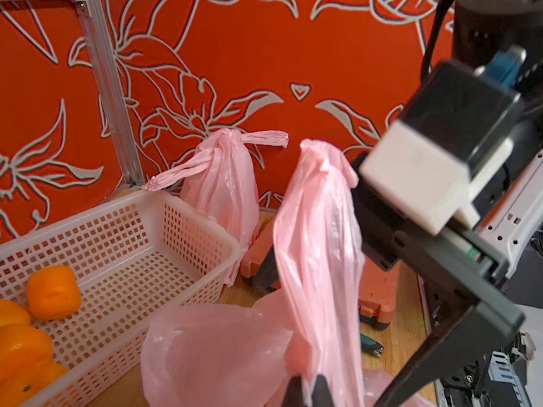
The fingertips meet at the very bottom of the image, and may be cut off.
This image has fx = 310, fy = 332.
claw tip to the orange at (43, 371) distance	0.42 metres
